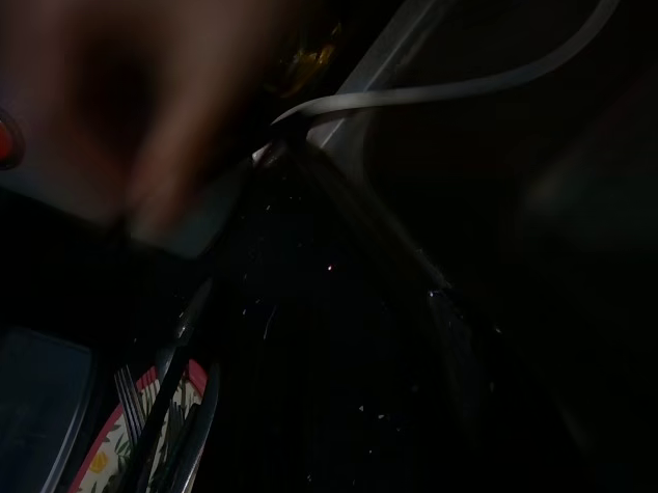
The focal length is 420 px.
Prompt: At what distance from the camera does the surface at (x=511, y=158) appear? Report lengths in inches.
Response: 13.7 inches

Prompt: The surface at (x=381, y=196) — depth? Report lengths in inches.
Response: 10.7 inches

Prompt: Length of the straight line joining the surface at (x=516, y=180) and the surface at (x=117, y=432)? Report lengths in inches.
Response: 14.1 inches

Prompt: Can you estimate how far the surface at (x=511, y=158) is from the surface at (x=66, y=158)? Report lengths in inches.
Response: 12.9 inches

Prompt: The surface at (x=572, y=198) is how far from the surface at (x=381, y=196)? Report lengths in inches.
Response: 7.4 inches

